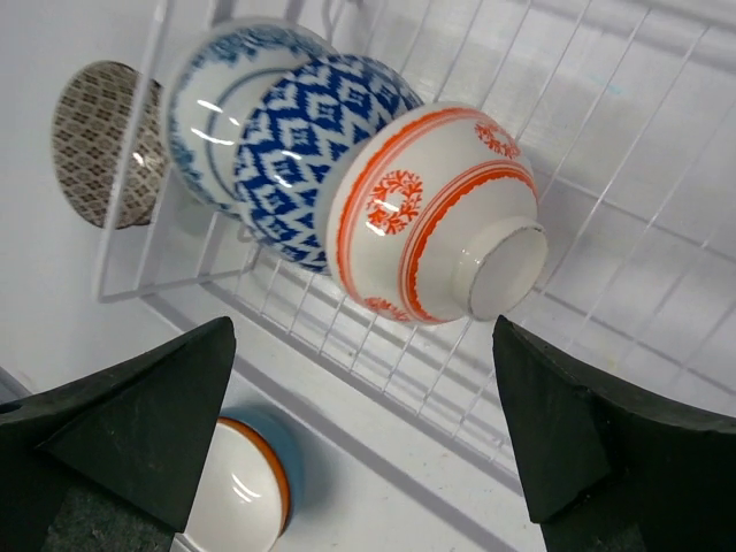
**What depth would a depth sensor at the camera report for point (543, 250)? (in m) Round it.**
Approx. 0.20 m

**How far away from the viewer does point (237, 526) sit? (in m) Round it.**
Approx. 0.37 m

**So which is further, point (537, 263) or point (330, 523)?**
Point (330, 523)

